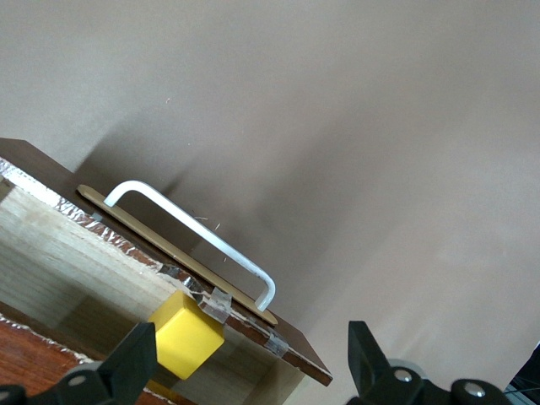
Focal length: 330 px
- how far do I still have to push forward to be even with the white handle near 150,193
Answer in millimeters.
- Close to 101 mm.
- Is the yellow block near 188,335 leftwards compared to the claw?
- yes
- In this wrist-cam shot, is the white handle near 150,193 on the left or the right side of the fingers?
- My answer: left.
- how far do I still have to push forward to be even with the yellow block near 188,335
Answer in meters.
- Still 0.104 m.
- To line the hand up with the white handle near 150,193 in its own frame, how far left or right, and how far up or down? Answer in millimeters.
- Move the gripper 87 mm to the left and 64 mm up.
